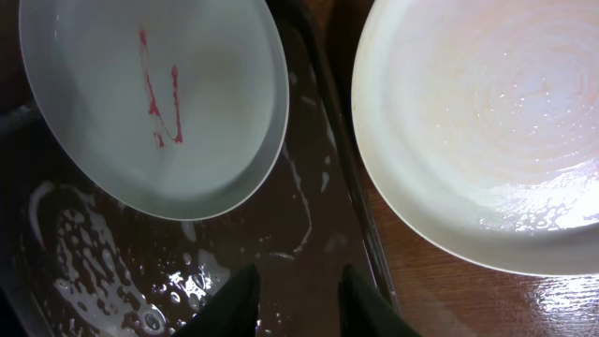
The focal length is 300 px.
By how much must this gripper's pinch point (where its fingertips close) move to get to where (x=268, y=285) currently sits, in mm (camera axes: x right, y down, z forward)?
(-22, 57, 142)

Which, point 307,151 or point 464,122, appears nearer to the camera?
point 464,122

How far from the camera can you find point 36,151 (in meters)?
0.281

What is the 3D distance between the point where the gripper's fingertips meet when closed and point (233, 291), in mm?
27

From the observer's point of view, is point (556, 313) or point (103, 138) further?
point (103, 138)

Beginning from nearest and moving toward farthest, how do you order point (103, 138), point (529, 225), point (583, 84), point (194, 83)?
1. point (583, 84)
2. point (529, 225)
3. point (194, 83)
4. point (103, 138)

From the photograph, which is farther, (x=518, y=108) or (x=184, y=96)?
(x=184, y=96)

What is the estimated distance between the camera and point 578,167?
159 mm

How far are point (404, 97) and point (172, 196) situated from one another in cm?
18.8

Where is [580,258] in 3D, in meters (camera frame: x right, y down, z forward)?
(0.148, 0.048, 0.157)

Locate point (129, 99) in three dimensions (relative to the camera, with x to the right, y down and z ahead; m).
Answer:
(-0.121, -0.049, 0.219)

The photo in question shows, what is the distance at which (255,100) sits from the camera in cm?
19.6

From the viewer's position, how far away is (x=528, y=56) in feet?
0.504

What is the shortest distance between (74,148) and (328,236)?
0.202m

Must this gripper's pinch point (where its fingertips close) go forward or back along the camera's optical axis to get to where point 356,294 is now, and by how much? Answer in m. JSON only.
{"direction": "back", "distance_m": 0.021}

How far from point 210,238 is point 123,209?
3.48 inches

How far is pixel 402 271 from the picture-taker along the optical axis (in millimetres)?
204

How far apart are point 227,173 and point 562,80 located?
20.4cm

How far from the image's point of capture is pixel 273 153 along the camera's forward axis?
19.3 cm

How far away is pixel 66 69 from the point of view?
0.704ft

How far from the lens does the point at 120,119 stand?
8.92 inches

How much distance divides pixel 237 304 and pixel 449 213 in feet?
0.493

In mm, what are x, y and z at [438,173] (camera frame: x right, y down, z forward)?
(84, 4, 180)

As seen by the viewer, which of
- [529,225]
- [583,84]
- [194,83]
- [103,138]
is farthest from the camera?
[103,138]

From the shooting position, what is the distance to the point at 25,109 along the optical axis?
0.270 meters

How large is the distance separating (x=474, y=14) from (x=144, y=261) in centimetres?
30.5

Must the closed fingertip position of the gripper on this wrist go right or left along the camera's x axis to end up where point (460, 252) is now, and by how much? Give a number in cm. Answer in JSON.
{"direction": "right", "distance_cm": 9.2}
